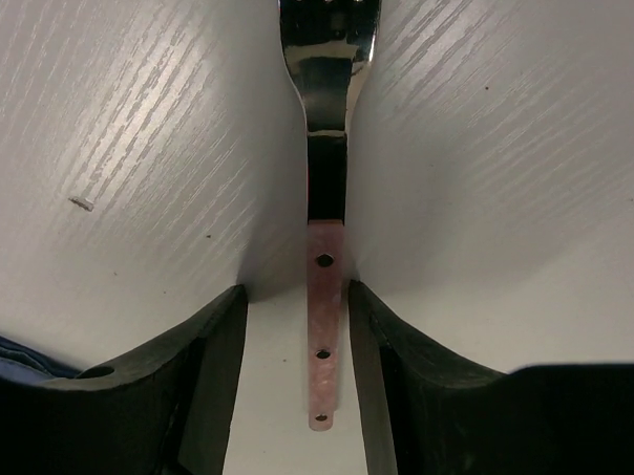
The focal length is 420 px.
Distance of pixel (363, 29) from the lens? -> 9.7 cm
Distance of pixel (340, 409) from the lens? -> 19.4 cm
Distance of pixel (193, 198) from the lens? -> 12.8 cm
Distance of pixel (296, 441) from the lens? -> 21.0 cm
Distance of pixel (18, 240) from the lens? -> 13.4 cm
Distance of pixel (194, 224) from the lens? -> 13.3 cm
